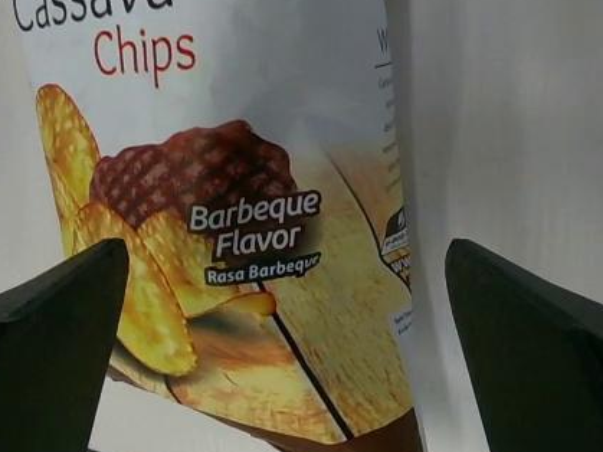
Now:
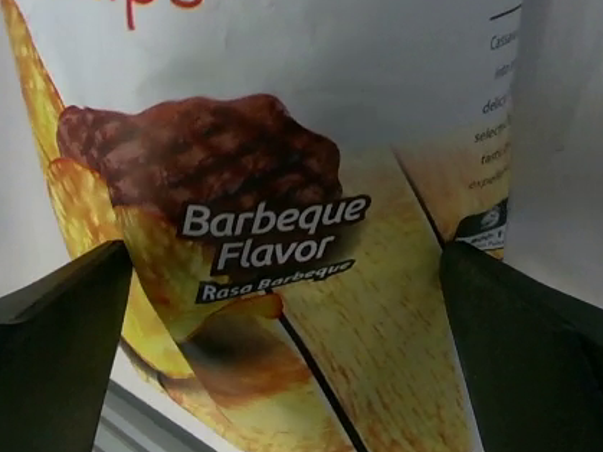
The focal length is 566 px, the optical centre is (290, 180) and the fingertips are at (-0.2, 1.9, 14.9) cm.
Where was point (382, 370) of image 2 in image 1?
[343, 350]
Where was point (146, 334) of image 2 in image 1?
[148, 344]
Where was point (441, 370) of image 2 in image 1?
[385, 345]
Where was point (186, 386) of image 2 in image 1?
[190, 379]
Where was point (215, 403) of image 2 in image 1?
[222, 372]
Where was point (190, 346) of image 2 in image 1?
[201, 325]
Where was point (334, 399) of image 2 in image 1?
[312, 375]
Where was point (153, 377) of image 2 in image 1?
[159, 382]
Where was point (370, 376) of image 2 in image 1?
[335, 355]
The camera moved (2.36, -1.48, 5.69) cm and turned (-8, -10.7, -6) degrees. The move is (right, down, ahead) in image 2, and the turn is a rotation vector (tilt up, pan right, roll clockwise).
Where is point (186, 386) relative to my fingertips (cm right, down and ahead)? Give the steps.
Same point in image 1: (190, 379)
Lens distortion: small
With the camera's turn undone = (190, 379) rotated by (8, 10.7, 6) degrees = (283, 286)
Shift in y = 286 - 386 = -100 px
Pixels from centre = 286 - 180 = 106 px
Depth = (focal length * move down - pixels from centre * move ahead) / shift = (566 * (-1.48) - 106 * 5.69) / (-100) = (-837.68 - 603.14) / (-100) = -1440.82 / (-100) = 14.4 cm
Right of the camera = (x - centre x) * depth / focal length = (186 - 290) * 14.4 / 566 = -2.6 cm
Down from the camera = (y - centre y) * depth / focal length = (386 - 180) * 14.4 / 566 = 5.2 cm
Offset = (right, down, depth) - fingertips = (-2.6, 5.2, 14.4) - (-0.2, 1.9, 14.9) = (-2.4, 3.3, -0.5) cm
Between the fingers? maybe
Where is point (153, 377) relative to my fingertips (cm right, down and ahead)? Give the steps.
Same point in image 1: (159, 382)
Lens distortion: small
With the camera's turn undone = (159, 382) rotated by (8, 10.7, 6) degrees = (255, 284)
Shift in x = 255 - 153 = 102 px
Pixels from centre = 255 - 290 = -35 px
Depth = (focal length * move right - pixels from centre * move ahead) / shift = (566 * 2.36 - (-35) * 5.69) / 102 = (1335.76 - (-199.15)) / 102 = 1534.91 / 102 = 15.0 cm
Right of the camera = (x - centre x) * depth / focal length = (153 - 290) * 15.0 / 566 = -3.6 cm
Down from the camera = (y - centre y) * depth / focal length = (377 - 180) * 15.0 / 566 = 5.2 cm
Offset = (right, down, depth) - fingertips = (-3.6, 5.2, 15.0) - (-0.2, 1.9, 14.9) = (-3.4, 3.3, 0.1) cm
Between the fingers? no
